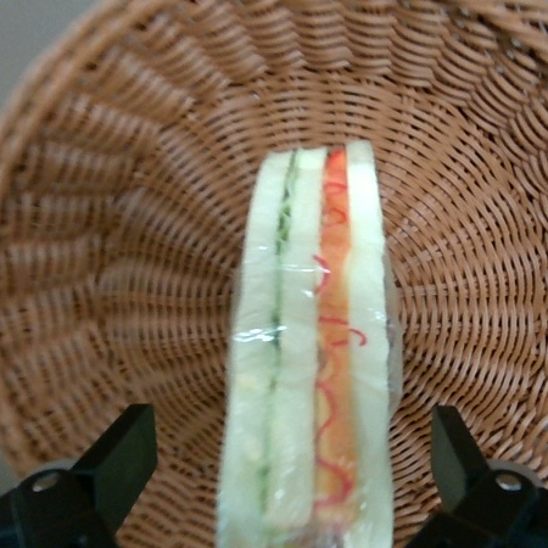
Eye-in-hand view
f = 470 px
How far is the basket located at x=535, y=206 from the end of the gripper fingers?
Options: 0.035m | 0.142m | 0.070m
0.142m

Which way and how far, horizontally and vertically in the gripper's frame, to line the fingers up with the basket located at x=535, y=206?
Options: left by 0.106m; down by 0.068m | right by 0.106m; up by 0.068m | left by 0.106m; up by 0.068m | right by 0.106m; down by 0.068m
right by 0.106m; up by 0.068m

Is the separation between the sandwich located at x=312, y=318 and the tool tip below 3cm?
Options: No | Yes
No

